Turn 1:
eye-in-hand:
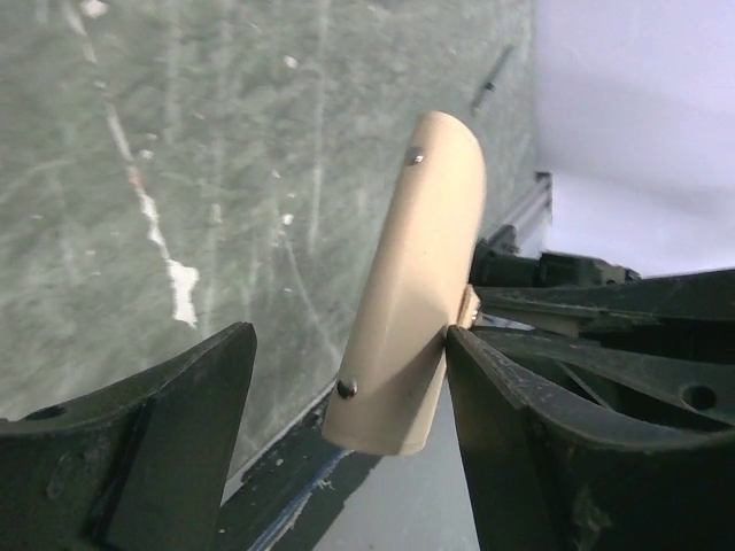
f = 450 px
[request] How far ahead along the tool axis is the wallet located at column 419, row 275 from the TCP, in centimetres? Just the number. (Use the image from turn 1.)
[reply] 0.6
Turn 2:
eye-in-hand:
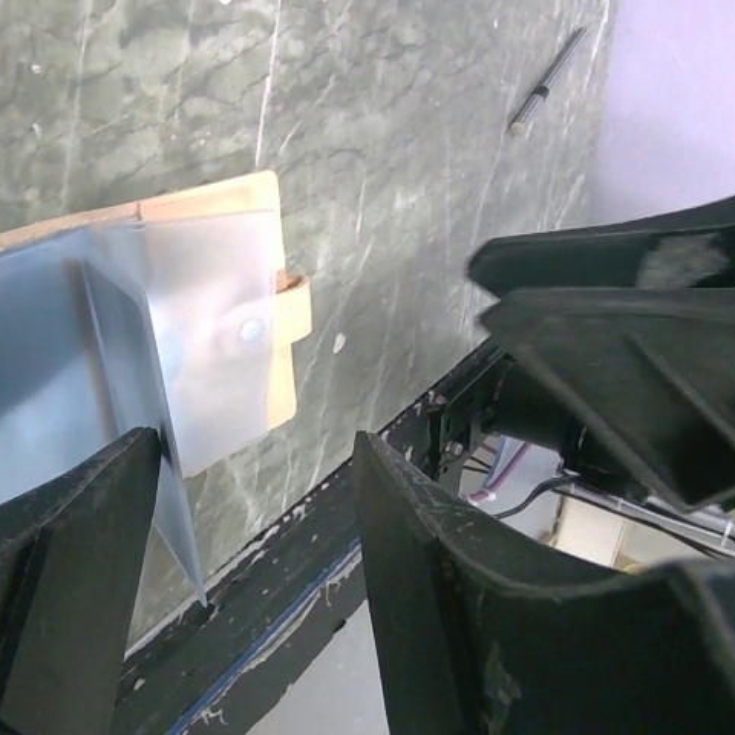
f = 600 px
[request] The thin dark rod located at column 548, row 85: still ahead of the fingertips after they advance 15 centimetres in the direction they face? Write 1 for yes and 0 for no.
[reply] 1
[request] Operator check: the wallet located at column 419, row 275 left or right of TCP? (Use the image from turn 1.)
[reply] right
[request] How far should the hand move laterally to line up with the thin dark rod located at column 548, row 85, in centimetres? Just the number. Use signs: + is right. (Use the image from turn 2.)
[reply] 18.4
